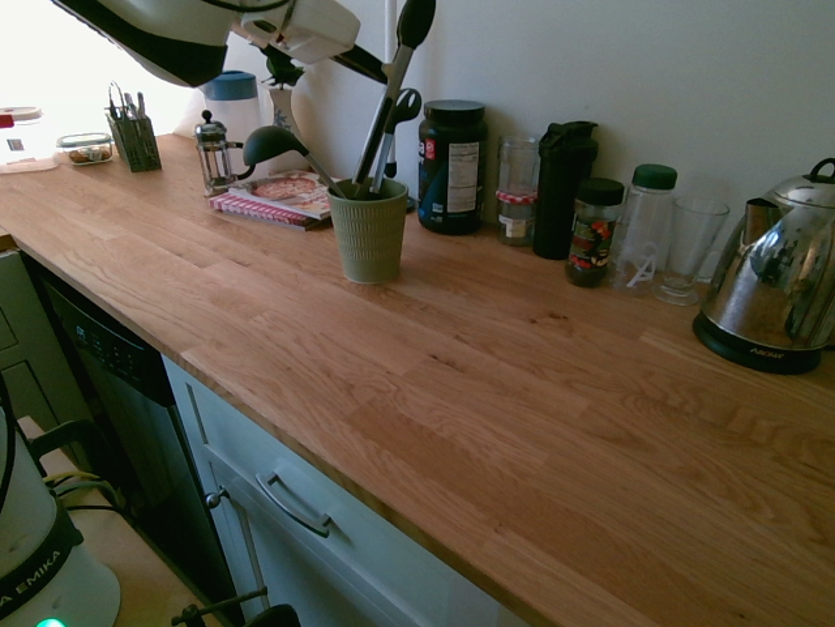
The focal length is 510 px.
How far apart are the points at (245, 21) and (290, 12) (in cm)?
6.2
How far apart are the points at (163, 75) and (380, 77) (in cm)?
29.5
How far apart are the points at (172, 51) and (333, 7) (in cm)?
18.9
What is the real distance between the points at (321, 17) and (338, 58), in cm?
11.7
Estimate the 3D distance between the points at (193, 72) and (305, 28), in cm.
13.9
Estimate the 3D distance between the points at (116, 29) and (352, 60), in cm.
30.3
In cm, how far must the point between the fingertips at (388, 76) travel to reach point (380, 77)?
1.9
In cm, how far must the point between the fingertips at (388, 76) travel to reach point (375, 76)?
2.5
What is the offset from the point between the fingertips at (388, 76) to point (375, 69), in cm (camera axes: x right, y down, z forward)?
-1.7, 0.1, -2.3
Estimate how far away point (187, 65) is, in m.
0.514
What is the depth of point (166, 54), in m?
0.497
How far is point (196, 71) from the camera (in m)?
0.525
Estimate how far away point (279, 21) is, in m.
0.573
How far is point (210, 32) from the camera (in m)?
0.515
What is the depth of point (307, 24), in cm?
57.7
